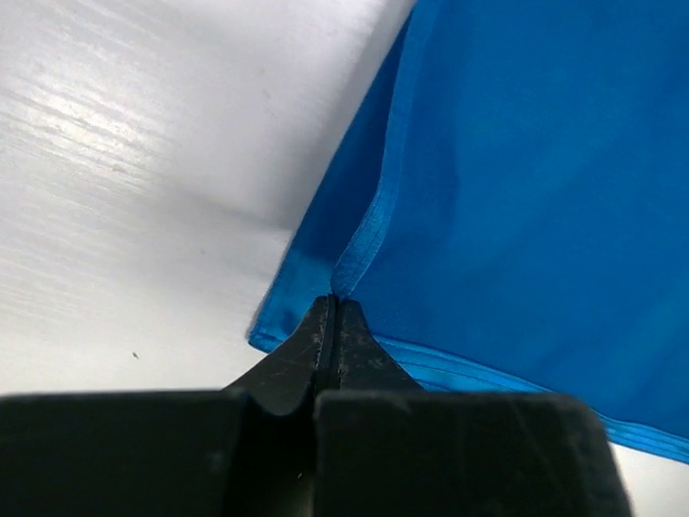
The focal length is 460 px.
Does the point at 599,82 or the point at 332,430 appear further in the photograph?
the point at 599,82

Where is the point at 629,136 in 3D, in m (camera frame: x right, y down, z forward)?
(0.118, -0.050, 0.186)

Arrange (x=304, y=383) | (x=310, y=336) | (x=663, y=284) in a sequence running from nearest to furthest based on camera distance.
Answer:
1. (x=304, y=383)
2. (x=310, y=336)
3. (x=663, y=284)

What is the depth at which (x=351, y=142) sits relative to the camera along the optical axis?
0.531ft

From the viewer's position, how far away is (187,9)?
133mm

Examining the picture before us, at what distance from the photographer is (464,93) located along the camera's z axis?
0.532ft

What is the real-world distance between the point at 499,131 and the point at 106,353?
0.17 metres

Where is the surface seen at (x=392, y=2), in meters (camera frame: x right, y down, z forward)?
(0.015, -0.081, 0.143)

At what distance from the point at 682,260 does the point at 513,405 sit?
25.4cm

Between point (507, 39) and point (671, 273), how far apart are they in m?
0.16

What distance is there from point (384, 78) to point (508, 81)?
0.155 ft

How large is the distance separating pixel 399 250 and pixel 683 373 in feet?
0.72

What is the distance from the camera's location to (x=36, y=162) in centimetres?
14.4

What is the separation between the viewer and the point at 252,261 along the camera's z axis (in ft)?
0.58

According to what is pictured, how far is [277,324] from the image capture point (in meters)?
0.19

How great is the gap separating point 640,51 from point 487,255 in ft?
0.32

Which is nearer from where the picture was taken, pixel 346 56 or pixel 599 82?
pixel 346 56

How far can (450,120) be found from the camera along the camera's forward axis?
166 mm

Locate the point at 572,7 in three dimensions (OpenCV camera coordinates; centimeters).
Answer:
(7.9, -8.7, 15.5)

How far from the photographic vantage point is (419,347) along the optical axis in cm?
21.7

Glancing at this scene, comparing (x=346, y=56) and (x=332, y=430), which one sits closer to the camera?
(x=332, y=430)

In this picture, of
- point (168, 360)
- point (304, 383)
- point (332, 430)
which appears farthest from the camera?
point (168, 360)

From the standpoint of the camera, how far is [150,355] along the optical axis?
18.8cm
